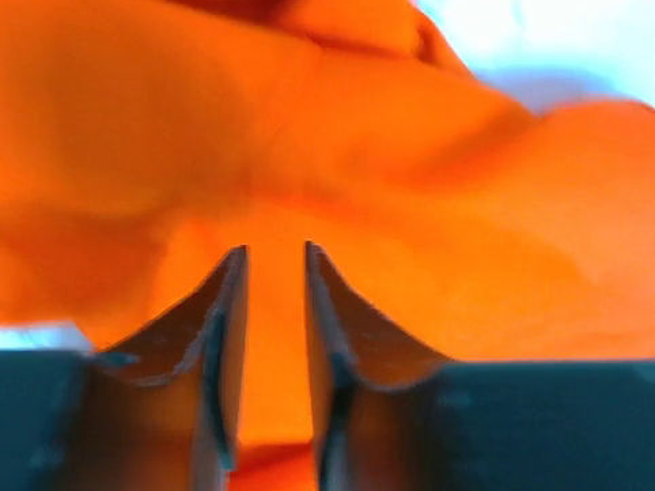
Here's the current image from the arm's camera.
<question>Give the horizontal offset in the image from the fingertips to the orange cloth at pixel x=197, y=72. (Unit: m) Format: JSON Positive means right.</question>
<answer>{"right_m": -0.021}</answer>
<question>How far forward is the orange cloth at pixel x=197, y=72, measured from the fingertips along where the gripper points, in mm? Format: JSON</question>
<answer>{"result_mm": 40}</answer>
